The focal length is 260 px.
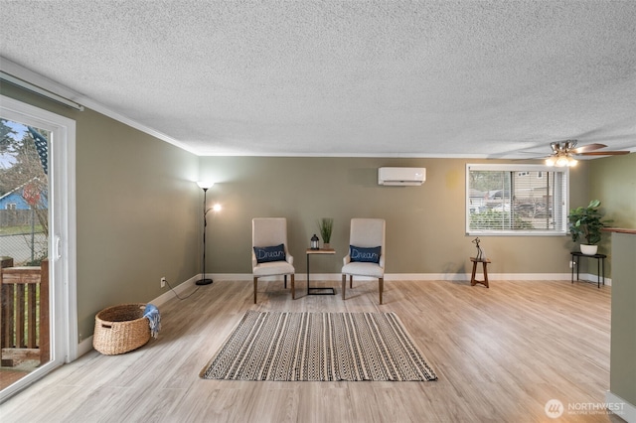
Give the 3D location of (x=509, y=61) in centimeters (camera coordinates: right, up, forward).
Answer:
(122, 96, 164)

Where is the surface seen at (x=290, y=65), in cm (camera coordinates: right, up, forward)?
(-18, 98, 171)

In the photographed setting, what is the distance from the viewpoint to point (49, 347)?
2.14 meters

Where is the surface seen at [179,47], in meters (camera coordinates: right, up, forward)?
(-0.82, 0.98, 1.52)

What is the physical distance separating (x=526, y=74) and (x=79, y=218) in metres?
3.79

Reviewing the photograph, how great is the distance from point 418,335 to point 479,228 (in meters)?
3.01

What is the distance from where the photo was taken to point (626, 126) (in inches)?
115

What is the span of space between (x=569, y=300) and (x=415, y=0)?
469 centimetres

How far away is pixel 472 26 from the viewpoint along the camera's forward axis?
1.32 m

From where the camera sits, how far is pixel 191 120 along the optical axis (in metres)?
2.89

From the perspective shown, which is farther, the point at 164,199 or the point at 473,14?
the point at 164,199

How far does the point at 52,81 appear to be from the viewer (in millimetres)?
1993

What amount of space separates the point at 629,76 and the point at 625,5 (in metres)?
1.03

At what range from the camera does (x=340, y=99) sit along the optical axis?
2281mm

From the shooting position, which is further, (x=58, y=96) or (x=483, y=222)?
(x=483, y=222)

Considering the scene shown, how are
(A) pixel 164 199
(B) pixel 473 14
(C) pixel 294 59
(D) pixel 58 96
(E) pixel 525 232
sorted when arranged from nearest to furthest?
(B) pixel 473 14
(C) pixel 294 59
(D) pixel 58 96
(A) pixel 164 199
(E) pixel 525 232

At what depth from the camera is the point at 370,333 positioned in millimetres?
2771

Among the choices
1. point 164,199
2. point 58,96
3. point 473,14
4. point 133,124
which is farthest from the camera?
point 164,199

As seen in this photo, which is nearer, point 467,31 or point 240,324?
point 467,31

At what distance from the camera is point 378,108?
250 centimetres

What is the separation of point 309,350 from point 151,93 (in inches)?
106

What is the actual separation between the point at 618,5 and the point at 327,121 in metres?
2.13

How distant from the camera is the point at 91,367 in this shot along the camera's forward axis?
7.10ft
